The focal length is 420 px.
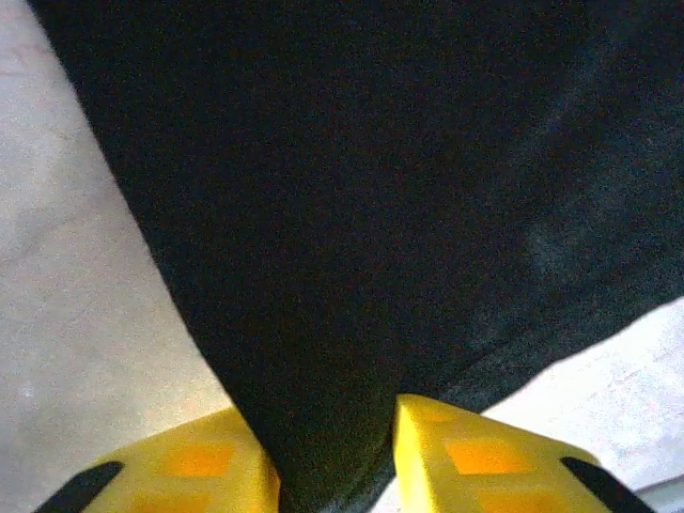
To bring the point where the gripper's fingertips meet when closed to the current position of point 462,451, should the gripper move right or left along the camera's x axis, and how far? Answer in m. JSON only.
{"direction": "right", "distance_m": 0.020}

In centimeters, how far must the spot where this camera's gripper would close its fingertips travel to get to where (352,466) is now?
1.4

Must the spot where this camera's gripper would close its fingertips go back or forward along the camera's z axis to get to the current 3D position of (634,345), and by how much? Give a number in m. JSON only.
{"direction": "forward", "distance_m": 0.041}

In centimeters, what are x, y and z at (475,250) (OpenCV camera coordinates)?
(3.4, -0.2, 10.2)

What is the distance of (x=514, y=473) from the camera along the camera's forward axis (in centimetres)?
6.0

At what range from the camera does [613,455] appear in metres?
0.159

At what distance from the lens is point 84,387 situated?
83 millimetres

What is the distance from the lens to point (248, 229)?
83 millimetres

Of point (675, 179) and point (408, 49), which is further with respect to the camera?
point (675, 179)

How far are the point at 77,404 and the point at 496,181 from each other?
101 mm

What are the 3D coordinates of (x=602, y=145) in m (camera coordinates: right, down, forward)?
(0.065, -0.027, 0.101)

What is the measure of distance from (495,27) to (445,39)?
0.43 inches

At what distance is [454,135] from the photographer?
0.287ft

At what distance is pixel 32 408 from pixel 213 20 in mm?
80

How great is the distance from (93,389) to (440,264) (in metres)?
0.080

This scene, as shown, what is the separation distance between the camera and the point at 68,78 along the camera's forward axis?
0.063 metres

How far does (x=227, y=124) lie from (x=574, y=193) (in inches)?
3.35

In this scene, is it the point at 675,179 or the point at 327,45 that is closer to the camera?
the point at 327,45

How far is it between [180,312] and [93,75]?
4.4 centimetres

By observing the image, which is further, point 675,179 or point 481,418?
point 675,179

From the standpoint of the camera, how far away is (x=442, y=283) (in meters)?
0.103

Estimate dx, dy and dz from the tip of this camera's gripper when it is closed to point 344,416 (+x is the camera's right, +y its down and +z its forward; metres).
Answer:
(0.001, 0.001, 0.003)

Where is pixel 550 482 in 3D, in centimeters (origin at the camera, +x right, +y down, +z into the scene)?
(3.0, 3.1, 5.8)

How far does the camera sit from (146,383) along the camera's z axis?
0.287 ft

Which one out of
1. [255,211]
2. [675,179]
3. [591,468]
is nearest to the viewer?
[591,468]

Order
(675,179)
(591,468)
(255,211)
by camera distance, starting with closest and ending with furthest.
1. (591,468)
2. (255,211)
3. (675,179)

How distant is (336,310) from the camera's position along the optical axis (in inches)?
3.71
